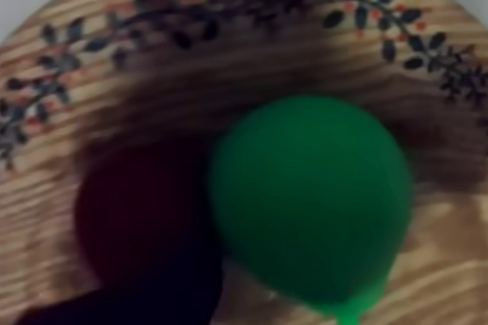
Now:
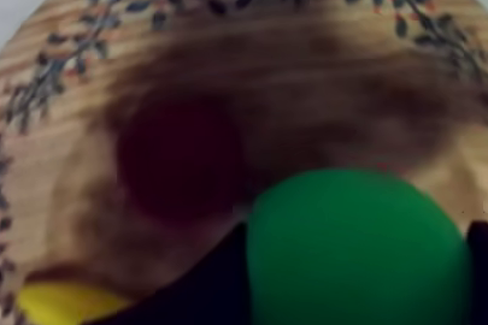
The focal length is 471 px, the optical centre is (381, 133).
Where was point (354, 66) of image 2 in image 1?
[339, 98]
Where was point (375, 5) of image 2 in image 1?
[358, 27]
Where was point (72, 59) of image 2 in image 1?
[33, 106]
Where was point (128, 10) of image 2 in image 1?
[87, 49]
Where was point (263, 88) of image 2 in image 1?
hidden
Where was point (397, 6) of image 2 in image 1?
[382, 27]
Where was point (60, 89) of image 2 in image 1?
[24, 139]
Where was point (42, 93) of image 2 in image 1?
[6, 143]
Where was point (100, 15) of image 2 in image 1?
[58, 56]
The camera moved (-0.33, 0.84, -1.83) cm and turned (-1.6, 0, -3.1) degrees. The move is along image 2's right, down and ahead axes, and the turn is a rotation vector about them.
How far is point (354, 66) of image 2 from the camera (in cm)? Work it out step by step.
In image 1: (339, 98)
Lens distortion: small
Corrected for the turn = (339, 98) rotated by (1.6, 0, 3.1) degrees = (341, 83)
Parallax in y = 83 - 66 = 17 px
Pixels from centre = 83 - 133 = -50 px
Depth = (focal length × move down - pixels from centre × move ahead) / parallax = (471 × 0.84 - (-50) × (-1.83)) / 17 = (395.64 - 91.5) / 17 = 304.14 / 17 = 17.9 cm
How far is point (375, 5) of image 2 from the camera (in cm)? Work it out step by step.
In image 1: (358, 27)
Lens distortion: small
Corrected for the turn = (358, 27) rotated by (1.6, 0, 3.1) degrees = (364, 12)
Parallax in x = 364 - 375 = -11 px
Pixels from centre = 364 - 381 = -17 px
Depth = (focal length × move right - pixels from centre × move ahead) / parallax = (471 × (-0.33) - (-17) × (-1.83)) / (-11) = (-155.43 - 31.11) / (-11) = -186.54 / (-11) = 17.0 cm
